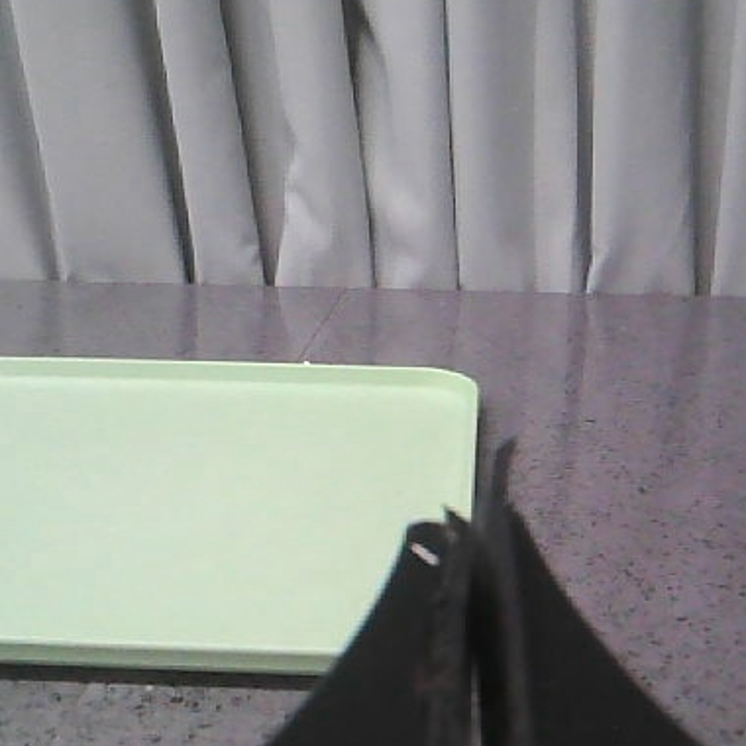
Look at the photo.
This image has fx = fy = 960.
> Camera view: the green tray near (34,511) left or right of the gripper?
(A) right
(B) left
B
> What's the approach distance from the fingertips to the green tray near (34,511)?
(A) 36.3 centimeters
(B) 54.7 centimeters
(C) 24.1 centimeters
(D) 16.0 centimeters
C
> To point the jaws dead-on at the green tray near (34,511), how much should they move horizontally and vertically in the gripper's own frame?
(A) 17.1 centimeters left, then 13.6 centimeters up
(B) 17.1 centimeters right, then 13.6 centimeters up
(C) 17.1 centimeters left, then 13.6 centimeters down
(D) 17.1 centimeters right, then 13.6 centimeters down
C
